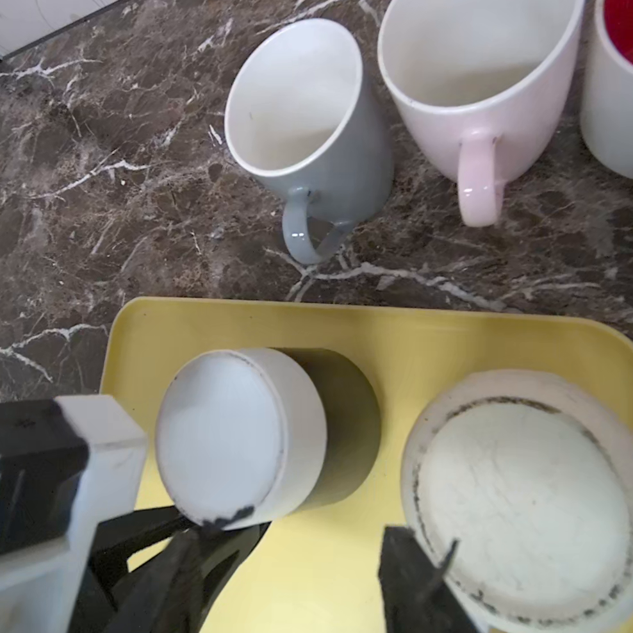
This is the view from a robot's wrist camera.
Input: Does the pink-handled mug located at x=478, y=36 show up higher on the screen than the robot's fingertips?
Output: Yes
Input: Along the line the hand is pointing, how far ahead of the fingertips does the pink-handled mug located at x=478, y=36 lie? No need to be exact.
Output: Around 19 centimetres
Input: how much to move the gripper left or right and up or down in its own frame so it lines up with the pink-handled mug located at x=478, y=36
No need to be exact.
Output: Right 10 centimetres / up 10 centimetres
